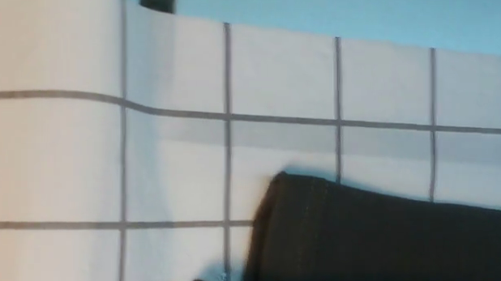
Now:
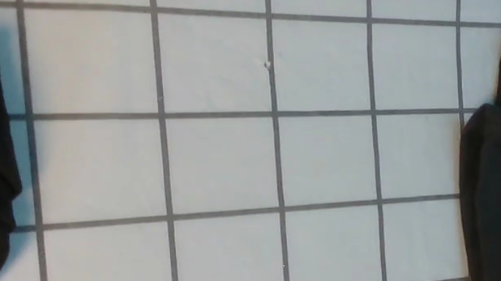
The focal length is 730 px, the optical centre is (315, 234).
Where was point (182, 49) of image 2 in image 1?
[158, 263]
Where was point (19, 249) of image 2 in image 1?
out of view
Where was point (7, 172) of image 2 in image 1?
out of view
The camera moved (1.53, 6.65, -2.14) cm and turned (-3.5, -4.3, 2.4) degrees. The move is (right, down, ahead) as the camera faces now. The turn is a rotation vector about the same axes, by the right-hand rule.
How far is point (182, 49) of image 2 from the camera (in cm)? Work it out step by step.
Match in image 1: (158, 263)
Lens distortion: small
Corrected for the turn = (158, 263) rotated by (3.5, 4.3, -2.4) degrees = (215, 224)
Parallax in y = 224 - 49 = 175 px
Pixels from centre = 224 - 234 = -10 px
Depth = (focal length × move down - pixels from centre × move ahead) / parallax = (730 × 6.65 - (-10) × (-2.14)) / 175 = (4854.5 - 21.4) / 175 = 4833.1 / 175 = 27.6 cm
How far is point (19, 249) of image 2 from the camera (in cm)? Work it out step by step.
Match in image 1: out of view, so can't triangulate
Depth ≈ 25.5 cm
